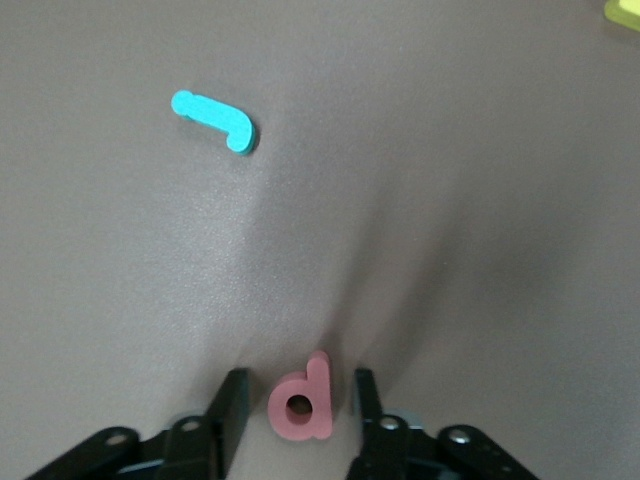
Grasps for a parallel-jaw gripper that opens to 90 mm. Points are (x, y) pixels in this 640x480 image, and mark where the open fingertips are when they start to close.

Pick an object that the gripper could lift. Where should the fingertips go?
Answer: [[184, 174], [257, 65]]

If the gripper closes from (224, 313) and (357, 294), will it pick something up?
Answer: No

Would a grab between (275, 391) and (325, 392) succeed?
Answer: No

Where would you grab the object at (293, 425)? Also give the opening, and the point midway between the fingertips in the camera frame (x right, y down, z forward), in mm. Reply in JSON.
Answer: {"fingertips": [[242, 393], [359, 390]], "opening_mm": 47, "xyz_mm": [-9, 59, 154]}

